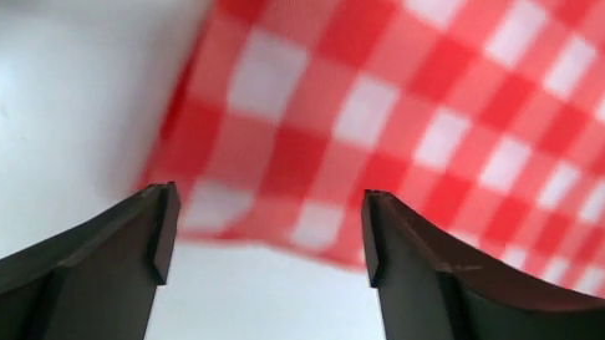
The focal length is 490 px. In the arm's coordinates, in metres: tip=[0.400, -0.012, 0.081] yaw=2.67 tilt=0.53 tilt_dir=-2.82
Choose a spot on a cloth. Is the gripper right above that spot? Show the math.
Cloth: pixel (445, 24)
Spot straight below the gripper: (221, 125)
Gap right in the image ≈ 0.107 m
Gap up in the image ≈ 0.028 m
Image right, in the arm's axes = (cos(yaw), sin(yaw)) = (cos(2.67), sin(2.67)) = (-0.891, 0.454)
Image up, in the arm's axes = (-sin(yaw), cos(yaw)) = (-0.454, -0.891)
Move = gap right × image right + gap up × image up = 0.107 × (-0.891, 0.454) + 0.028 × (-0.454, -0.891) = (-0.108, 0.024) m
Target = tip + move = (0.400, -0.012) + (-0.108, 0.024) = (0.292, 0.012) m
Length of the move = √((-0.108)² + 0.024²) = 0.111 m
Lined up (within 0.02 m)? 0.111 ≥ 0.02, so no
